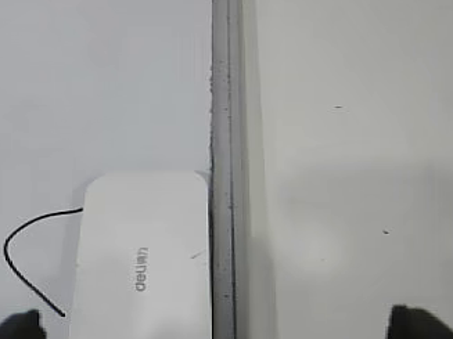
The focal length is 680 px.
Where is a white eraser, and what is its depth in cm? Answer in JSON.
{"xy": [144, 303], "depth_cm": 29.8}
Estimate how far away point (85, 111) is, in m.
0.41
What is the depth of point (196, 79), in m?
0.42
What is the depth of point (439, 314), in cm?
33.4
